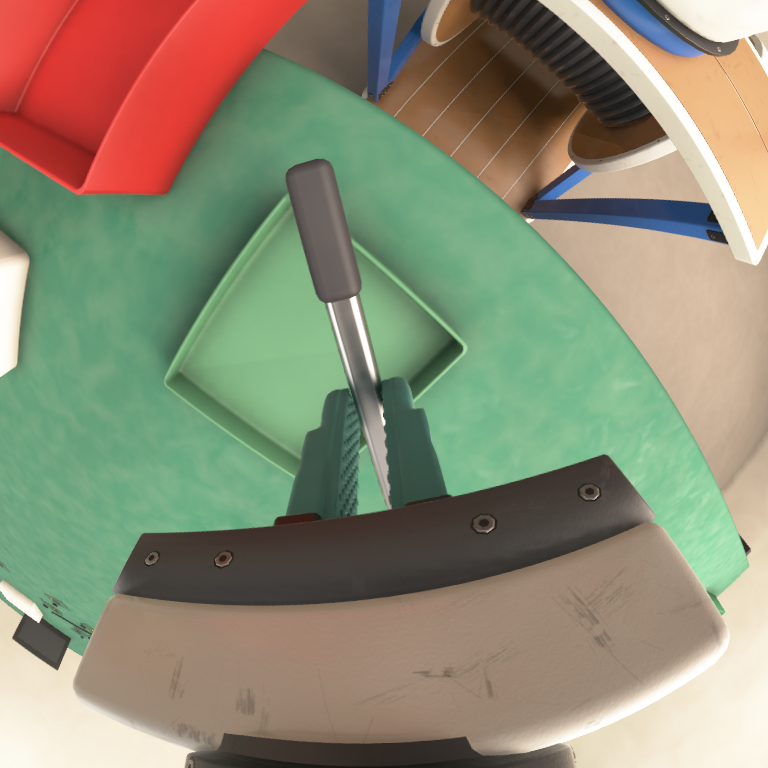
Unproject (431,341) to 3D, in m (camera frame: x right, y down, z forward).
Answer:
(0.045, -0.040, 0.326)

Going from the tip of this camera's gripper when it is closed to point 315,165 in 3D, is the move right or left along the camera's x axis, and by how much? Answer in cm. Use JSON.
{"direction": "left", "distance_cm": 1.8}

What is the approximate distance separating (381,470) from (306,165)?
0.13m

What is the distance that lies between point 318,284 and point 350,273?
12 mm

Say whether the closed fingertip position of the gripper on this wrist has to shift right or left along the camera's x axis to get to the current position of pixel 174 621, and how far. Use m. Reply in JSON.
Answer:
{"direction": "left", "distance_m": 0.032}

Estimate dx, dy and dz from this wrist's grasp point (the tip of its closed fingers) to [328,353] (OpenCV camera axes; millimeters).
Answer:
(-46, -37, 174)

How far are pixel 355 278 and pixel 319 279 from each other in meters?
0.01

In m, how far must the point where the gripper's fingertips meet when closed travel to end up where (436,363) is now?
0.18

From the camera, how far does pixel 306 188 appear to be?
0.11 m

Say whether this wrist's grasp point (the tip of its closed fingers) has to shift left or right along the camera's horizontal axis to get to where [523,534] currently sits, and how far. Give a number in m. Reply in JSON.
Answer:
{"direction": "right", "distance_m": 0.029}

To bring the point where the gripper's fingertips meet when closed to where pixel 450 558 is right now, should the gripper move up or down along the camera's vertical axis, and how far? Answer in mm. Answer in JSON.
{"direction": "down", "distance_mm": 20}

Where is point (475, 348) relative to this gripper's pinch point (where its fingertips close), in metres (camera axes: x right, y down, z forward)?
(0.096, -0.043, 0.183)

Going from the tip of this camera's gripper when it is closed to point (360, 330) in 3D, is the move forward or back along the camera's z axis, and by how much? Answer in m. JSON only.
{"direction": "back", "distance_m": 0.018}

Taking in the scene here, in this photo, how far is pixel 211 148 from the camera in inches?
9.36

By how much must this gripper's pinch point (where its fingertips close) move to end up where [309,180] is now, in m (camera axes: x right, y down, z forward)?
(-0.020, -0.079, -0.046)

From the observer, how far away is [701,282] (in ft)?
3.37

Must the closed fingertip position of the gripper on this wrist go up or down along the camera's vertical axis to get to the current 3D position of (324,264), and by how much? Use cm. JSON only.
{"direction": "up", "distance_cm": 5.1}

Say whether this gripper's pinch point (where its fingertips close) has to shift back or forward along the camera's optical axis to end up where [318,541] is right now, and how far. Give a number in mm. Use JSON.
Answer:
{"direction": "back", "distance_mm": 92}

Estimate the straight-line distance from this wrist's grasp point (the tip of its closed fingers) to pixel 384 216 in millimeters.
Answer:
197

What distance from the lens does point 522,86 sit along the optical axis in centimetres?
64.0
